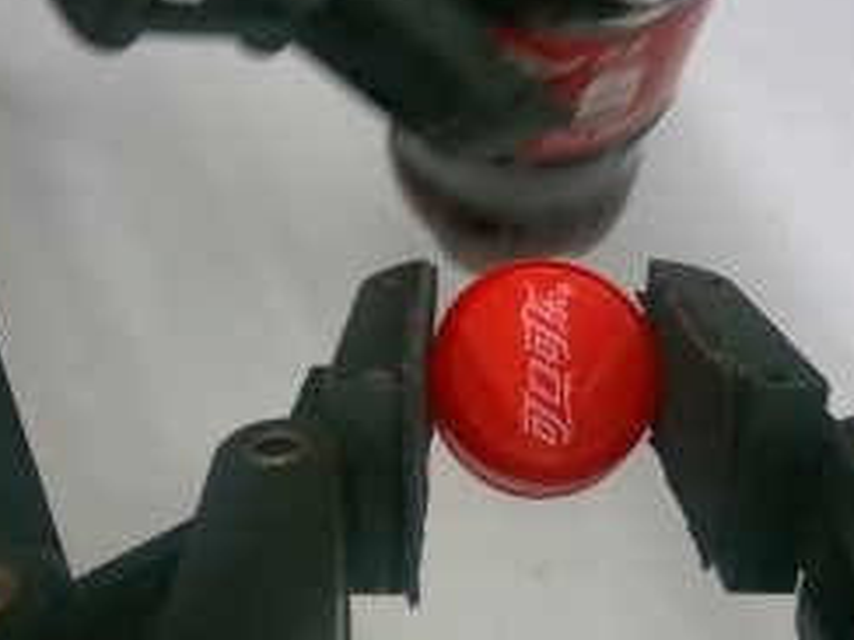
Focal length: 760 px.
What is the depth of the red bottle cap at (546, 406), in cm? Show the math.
Real span ≈ 2.8 cm
Opposite edges: (546, 260), (546, 494)
Span in the image = 494 - 260 = 234 px
Depth = focal length × real span / span in the image = 760 × 2.8 / 234 = 9.1 cm
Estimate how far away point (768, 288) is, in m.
0.278
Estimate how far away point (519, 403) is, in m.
0.089
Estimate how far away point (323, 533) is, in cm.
6.0
